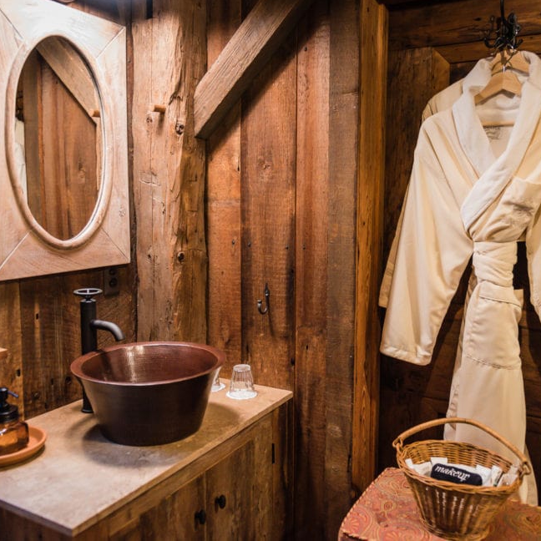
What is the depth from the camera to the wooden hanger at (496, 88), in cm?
153.2
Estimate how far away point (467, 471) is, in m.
1.19
